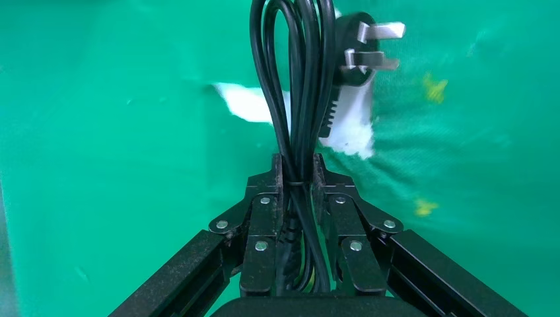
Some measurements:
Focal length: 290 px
How big is the depth gap between the spot at pixel (164, 91) and the plug at (360, 57)? Roughly is fine. Don't use digits.
Eighty-three millimetres
The spot at pixel (516, 164) is less than 97 millimetres from camera, true? True or false?
False
